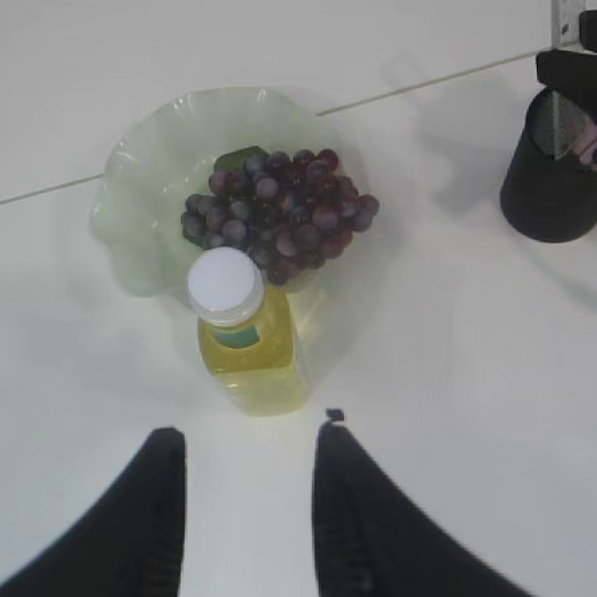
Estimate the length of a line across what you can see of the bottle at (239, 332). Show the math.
Real span ~ 5.9 cm
Opposite edges: (200, 341), (292, 321)
Span in the image = sqrt((292 - 200)**2 + (341 - 321)**2) = 94 px
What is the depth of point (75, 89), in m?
0.70
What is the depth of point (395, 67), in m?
0.64
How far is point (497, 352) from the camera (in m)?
0.51
